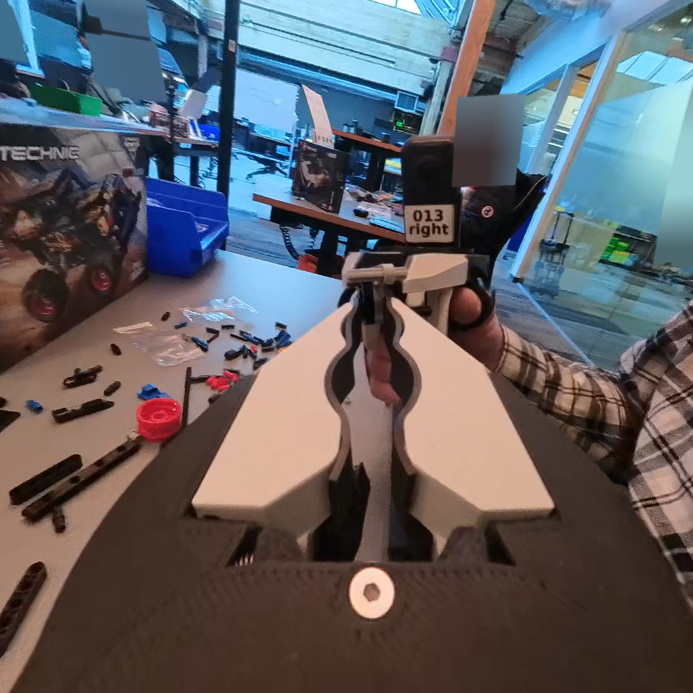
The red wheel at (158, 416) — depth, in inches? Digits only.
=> 12
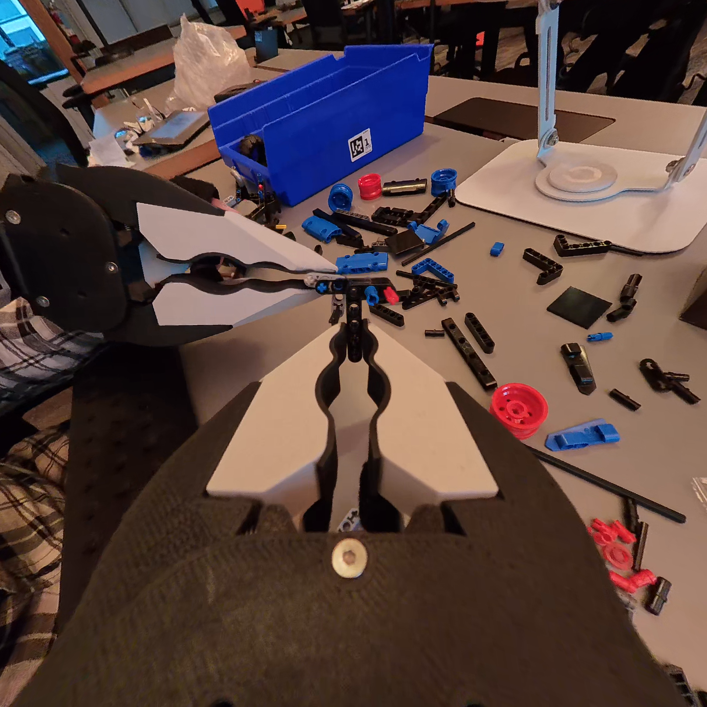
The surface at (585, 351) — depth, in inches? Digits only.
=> 8
